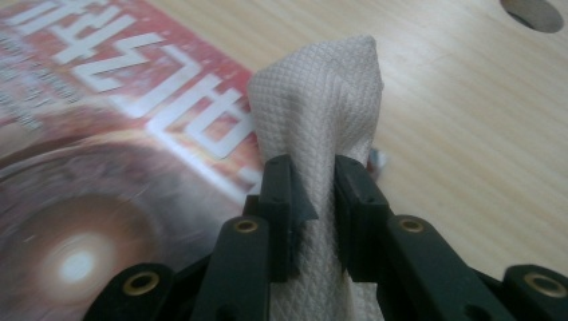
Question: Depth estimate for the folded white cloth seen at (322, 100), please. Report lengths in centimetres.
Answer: 8.8 cm

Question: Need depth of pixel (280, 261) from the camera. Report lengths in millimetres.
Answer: 70 mm

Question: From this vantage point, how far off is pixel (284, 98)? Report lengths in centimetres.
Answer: 9.0 cm

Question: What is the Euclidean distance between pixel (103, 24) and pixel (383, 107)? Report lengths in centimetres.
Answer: 14.6 cm

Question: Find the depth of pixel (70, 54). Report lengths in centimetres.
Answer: 13.0 cm

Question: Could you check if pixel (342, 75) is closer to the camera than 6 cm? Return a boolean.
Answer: false

